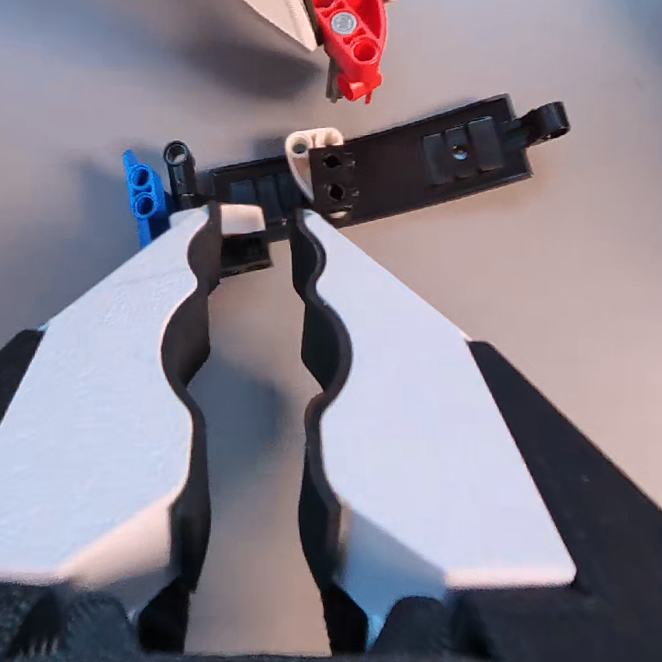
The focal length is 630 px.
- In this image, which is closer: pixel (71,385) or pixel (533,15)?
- Pretty sure it's pixel (71,385).
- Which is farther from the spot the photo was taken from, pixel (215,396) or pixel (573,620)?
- Pixel (215,396) is the farther one.
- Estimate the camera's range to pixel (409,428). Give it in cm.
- Depth: 8.3 centimetres.
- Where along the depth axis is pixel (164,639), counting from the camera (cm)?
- Estimated at 16.9 centimetres.
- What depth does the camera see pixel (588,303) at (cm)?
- Approximately 16.8 centimetres.
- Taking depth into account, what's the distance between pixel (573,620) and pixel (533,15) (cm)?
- Estimated: 16.3 centimetres.
